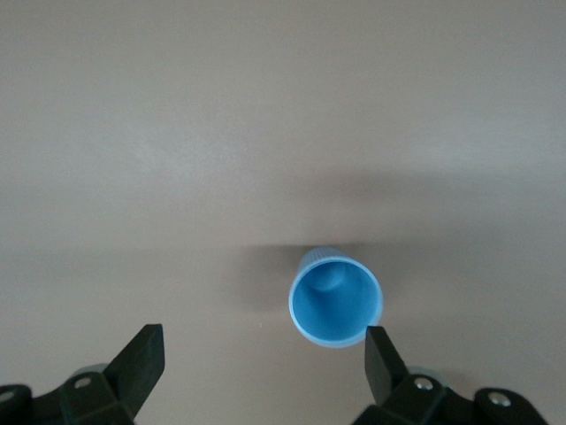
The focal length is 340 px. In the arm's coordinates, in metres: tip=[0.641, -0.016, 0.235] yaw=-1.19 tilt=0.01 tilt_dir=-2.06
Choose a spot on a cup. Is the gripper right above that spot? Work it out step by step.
Cup: pixel (334, 296)
Spot straight below the gripper: (276, 251)
Gap right in the image ~ 0.063 m
Gap up in the image ~ -0.046 m
Image right, in the arm's axes = (cos(yaw), sin(yaw)) = (cos(-1.19), sin(-1.19)) = (0.372, -0.928)
Image up, in the arm's axes = (-sin(yaw), cos(yaw)) = (0.928, 0.372)
Move = gap right * image right + gap up * image up = 0.063 * (0.372, -0.928) + (-0.046) * (0.928, 0.372) = (-0.019, -0.076) m
Target = tip + move = (0.641, -0.016) + (-0.019, -0.076) = (0.622, -0.092) m
Length of the move = sqrt((-0.019)**2 + (-0.076)**2) = 0.078 m
Lined up (within 0.02 m)? 0.078 >= 0.02, so no
